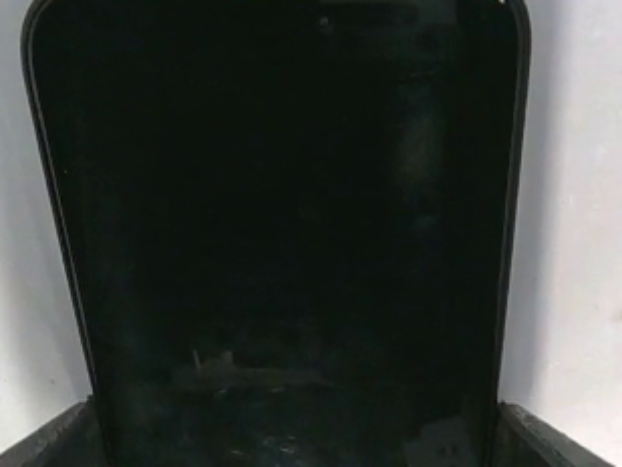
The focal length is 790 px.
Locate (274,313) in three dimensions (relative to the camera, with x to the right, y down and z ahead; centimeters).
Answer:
(-0.6, 1.4, 13.2)

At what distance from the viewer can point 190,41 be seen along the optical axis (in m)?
0.116

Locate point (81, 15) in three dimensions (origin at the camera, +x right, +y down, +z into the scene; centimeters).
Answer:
(-3.2, -3.0, 11.5)

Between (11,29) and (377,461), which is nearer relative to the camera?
(11,29)

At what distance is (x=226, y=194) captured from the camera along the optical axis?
0.409 feet

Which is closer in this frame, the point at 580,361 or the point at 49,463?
the point at 49,463

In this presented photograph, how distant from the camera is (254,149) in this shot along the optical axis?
12.2cm

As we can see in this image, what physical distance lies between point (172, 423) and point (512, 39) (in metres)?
0.087

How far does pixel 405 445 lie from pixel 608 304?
0.044 m

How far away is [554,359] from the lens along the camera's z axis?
0.142 metres

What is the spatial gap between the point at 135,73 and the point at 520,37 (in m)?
0.055

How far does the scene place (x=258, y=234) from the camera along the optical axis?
0.127m

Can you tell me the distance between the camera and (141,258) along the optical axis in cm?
12.9

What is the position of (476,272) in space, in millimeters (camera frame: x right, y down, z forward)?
(27, 7, 129)

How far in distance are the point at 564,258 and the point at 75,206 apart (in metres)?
0.081

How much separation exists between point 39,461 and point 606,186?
98mm

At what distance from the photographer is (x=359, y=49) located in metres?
0.116

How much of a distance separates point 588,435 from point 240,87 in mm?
93

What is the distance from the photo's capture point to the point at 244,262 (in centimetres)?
12.9

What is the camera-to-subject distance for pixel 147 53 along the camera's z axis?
117 millimetres

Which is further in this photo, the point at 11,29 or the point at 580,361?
the point at 580,361
